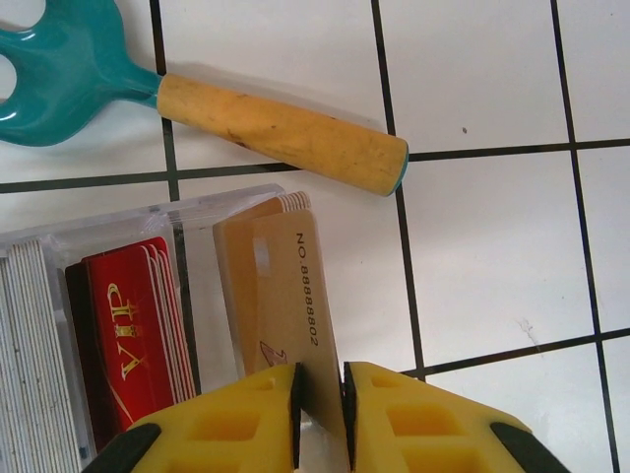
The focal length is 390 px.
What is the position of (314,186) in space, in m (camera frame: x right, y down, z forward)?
(0.000, -0.024, 0.173)

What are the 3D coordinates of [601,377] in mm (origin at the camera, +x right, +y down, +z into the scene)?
(148, 71, 198)

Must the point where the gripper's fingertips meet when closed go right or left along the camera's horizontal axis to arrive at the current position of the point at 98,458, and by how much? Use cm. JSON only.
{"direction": "left", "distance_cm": 3.4}

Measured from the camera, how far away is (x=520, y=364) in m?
0.190

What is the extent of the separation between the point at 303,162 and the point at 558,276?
0.143 metres

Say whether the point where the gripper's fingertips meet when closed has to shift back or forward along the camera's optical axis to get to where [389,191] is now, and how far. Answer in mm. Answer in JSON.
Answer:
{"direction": "forward", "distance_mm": 67}

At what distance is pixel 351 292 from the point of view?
175 millimetres

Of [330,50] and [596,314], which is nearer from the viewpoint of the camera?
[330,50]

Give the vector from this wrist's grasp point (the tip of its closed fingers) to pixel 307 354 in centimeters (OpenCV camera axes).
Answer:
(-0.4, -0.6, 0.5)

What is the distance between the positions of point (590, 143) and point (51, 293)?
9.72 inches

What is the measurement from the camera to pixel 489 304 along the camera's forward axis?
7.39 inches

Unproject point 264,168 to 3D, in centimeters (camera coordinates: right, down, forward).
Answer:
(-2.2, -3.1, 16.9)

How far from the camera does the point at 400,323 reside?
0.586 feet

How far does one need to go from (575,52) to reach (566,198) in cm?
7.9

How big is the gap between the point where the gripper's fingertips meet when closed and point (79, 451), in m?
0.068

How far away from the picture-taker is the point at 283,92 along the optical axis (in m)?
0.173

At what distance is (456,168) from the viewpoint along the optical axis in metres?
0.187

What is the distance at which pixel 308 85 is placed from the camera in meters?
0.175

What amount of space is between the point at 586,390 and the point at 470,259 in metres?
0.093

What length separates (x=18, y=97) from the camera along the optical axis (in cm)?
14.6

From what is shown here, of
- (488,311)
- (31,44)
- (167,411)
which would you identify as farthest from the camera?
(488,311)

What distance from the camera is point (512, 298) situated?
0.190 m

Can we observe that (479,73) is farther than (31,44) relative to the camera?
Yes

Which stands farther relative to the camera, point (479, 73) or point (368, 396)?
point (479, 73)

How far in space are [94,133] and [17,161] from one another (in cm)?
3.1

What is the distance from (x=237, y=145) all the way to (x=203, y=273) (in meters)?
0.057

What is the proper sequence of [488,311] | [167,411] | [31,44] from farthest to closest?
1. [488,311]
2. [31,44]
3. [167,411]
